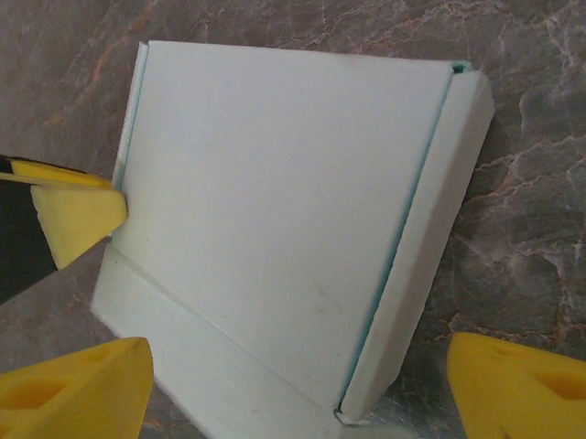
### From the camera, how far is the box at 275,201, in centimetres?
Approximately 12.0cm

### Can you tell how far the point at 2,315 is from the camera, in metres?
Approximately 0.383m

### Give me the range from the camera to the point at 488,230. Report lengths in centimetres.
Approximately 12.1cm

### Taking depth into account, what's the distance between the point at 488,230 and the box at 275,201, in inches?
Approximately 2.9in

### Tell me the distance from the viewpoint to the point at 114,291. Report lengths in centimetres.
Approximately 17.7cm

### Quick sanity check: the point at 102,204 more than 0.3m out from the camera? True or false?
False

